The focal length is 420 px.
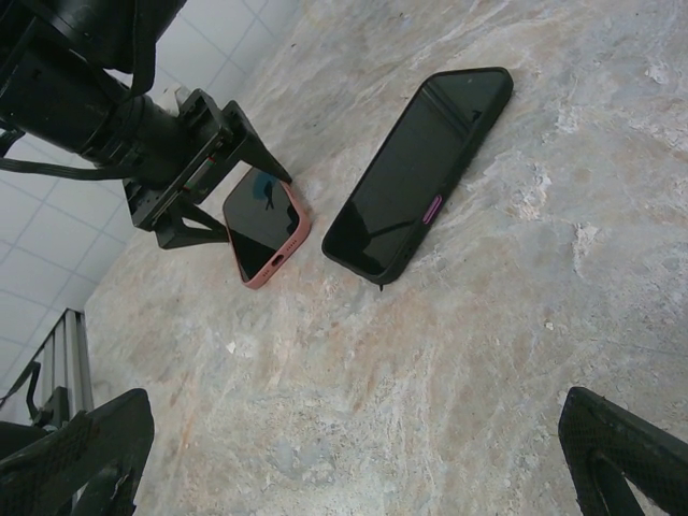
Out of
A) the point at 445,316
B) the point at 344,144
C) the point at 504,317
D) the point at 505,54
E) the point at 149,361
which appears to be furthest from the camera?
the point at 149,361

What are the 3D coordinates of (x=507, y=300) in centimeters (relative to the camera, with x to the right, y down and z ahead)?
(7.2, 1.9, 18.9)

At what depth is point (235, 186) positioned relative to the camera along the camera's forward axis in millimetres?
431

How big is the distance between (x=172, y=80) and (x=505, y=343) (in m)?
0.679

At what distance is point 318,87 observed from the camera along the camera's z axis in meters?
0.446

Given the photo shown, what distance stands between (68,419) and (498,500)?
485 mm

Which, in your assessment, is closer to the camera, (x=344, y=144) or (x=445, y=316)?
(x=445, y=316)

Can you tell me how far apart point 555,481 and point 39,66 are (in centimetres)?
30.5

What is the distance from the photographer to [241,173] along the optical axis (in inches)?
18.62

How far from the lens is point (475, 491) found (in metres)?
0.160

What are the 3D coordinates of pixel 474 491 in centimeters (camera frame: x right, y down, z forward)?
(4.9, 8.9, 16.0)

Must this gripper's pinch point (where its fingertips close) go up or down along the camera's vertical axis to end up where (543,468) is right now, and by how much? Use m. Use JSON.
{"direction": "down", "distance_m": 0.040}

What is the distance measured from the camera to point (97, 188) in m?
0.656

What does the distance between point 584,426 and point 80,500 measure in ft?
0.331

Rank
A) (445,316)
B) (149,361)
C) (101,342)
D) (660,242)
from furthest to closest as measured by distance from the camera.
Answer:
(101,342)
(149,361)
(445,316)
(660,242)

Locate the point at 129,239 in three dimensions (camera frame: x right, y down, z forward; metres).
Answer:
(-0.368, -0.033, 0.704)

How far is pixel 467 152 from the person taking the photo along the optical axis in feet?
0.788

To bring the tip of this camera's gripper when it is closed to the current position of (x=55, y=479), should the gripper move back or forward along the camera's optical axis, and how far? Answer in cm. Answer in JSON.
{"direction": "back", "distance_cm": 2.9}

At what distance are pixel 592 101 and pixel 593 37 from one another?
0.049 meters

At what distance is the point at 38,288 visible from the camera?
65.4 cm

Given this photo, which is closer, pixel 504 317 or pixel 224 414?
pixel 504 317

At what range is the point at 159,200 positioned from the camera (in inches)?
11.92

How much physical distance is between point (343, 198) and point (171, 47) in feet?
1.704

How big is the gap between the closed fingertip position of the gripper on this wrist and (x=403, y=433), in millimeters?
109

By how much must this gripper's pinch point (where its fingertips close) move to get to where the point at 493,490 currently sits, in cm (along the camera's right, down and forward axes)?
(5.2, 5.2, 6.1)

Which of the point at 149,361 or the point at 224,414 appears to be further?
the point at 149,361

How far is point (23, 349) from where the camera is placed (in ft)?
2.192
